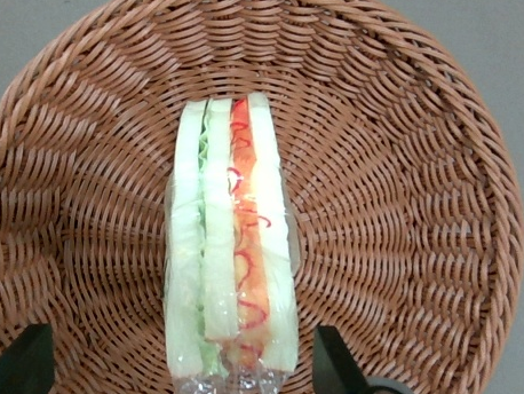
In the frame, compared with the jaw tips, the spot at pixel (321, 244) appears higher.
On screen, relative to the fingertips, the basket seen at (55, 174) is higher.
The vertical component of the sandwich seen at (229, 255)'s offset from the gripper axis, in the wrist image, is 1 inch up.
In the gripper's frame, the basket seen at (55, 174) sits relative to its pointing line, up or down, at 2 inches up.
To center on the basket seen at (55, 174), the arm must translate left.
